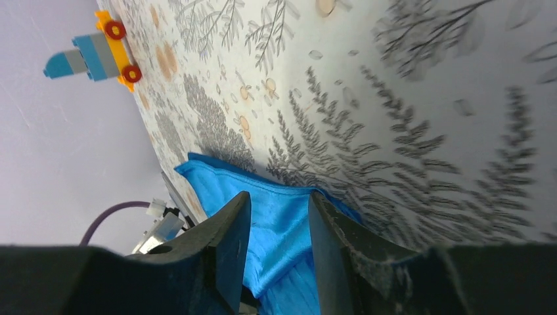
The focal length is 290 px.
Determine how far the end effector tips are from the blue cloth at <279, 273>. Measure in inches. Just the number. 4.4
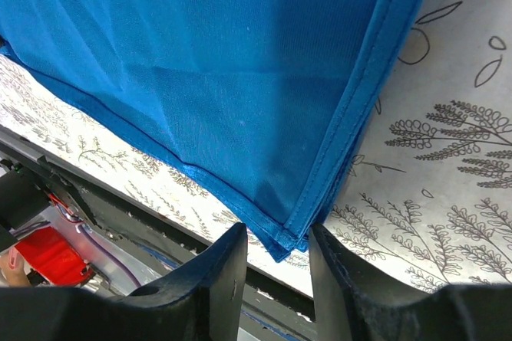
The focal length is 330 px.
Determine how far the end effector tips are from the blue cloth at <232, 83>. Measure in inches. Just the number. 2.5
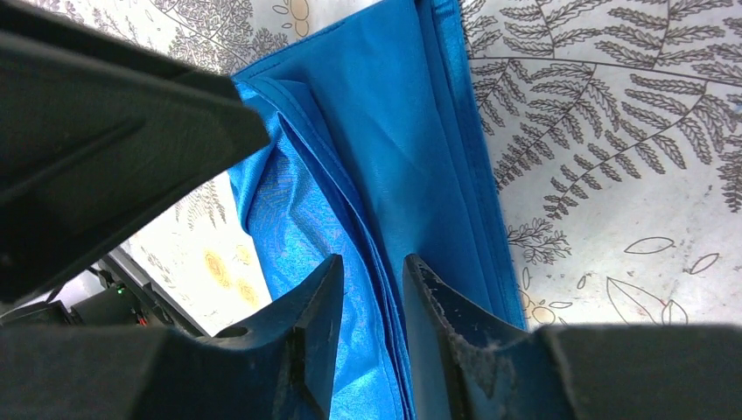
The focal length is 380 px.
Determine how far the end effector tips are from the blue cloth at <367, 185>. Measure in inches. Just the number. 1.2
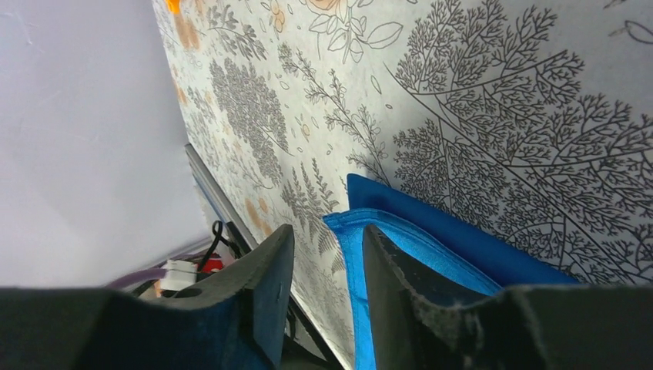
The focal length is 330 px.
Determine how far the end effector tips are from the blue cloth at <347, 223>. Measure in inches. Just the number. 0.9
